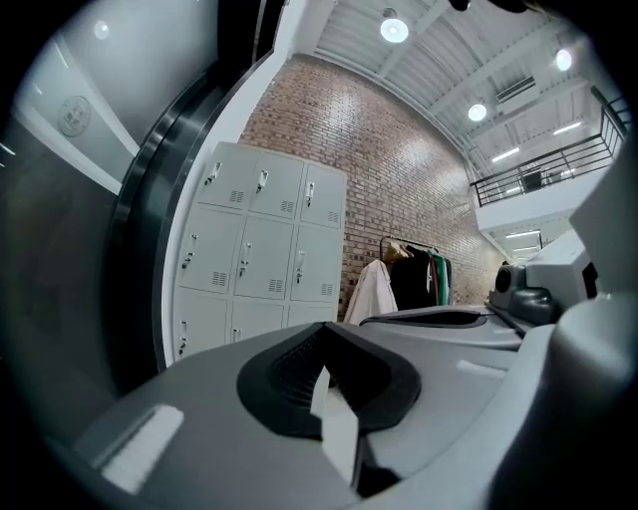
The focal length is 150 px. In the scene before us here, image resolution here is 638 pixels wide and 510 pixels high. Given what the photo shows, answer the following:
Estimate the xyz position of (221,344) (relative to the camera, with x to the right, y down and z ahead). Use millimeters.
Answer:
(-498, 464, 619)

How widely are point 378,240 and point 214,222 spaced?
1.463m

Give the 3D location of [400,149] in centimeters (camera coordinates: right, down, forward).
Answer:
(129.9, -167.3, 197.1)

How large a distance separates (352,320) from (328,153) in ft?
5.436

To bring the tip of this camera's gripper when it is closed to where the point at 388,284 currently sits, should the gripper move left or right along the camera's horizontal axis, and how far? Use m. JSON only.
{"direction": "right", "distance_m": 0.545}

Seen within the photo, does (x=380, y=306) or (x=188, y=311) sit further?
(x=380, y=306)

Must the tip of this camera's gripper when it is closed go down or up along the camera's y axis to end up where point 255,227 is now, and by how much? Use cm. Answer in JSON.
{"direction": "up", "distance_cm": 19.0}

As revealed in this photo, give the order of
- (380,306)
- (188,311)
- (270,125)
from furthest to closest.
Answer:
(270,125) > (380,306) > (188,311)

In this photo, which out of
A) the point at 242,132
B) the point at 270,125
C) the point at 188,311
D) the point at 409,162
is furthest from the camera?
the point at 409,162

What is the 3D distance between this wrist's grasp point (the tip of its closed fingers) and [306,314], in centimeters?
74.6

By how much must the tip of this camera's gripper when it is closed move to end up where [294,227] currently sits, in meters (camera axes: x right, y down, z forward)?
(-0.148, -0.199, 0.720)

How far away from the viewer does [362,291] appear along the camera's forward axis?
1150 mm

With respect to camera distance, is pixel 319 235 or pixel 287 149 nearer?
pixel 319 235

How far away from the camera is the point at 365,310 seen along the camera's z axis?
3.572ft

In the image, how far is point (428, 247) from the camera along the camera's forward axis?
183.7 centimetres

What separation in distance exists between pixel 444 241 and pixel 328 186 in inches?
91.86

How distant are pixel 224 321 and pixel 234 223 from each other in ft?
1.654

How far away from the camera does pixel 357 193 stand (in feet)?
5.004

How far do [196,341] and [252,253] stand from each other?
55.3cm

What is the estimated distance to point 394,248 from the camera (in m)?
1.252

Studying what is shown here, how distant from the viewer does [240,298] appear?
2.260 feet

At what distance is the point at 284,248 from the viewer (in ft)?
2.614

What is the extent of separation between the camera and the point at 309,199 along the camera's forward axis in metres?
0.881

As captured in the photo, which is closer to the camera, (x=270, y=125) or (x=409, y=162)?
(x=270, y=125)

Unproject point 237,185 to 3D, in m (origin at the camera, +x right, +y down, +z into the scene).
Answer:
(-0.457, -0.379, 0.739)

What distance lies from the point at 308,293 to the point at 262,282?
0.254 metres

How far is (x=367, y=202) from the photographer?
1.558m
